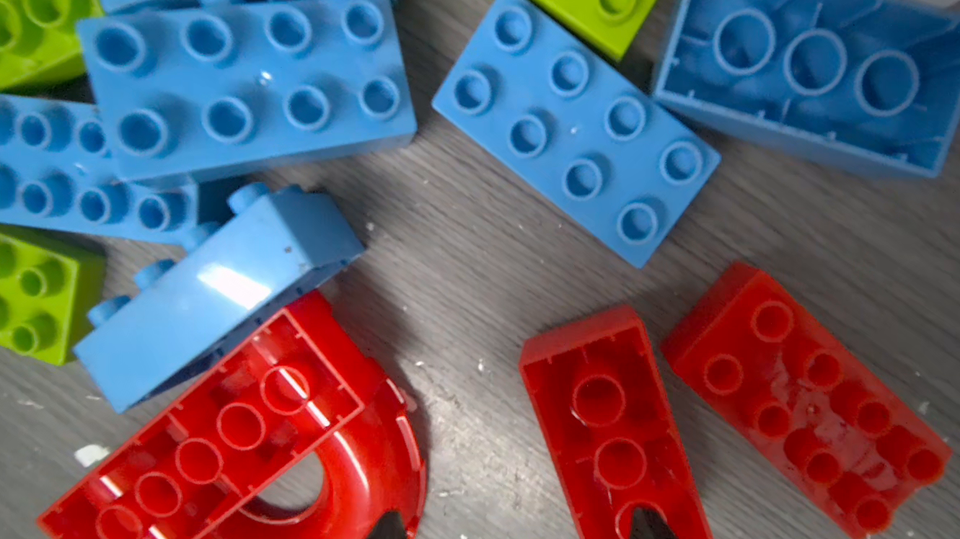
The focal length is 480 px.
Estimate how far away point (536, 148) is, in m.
0.111
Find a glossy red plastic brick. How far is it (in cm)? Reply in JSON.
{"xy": [299, 381], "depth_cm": 13.0}
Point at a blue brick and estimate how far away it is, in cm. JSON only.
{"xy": [539, 101], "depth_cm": 11.4}
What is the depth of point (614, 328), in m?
0.114
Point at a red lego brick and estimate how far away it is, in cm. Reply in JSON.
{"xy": [587, 366], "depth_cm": 11.8}
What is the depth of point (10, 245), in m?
0.142
